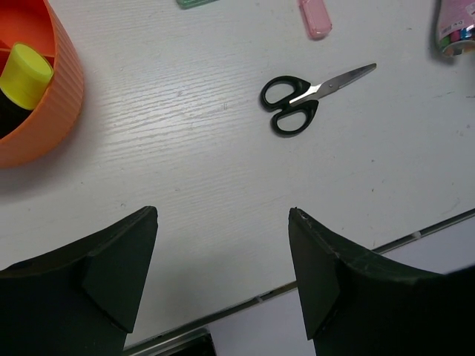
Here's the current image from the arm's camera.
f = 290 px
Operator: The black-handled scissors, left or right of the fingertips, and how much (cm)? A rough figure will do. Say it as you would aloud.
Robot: Eight centimetres to the right
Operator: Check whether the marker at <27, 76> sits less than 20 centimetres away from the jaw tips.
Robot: Yes
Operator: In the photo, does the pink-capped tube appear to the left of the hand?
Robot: No
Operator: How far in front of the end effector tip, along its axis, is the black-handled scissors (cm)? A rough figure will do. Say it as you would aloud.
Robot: Nineteen centimetres
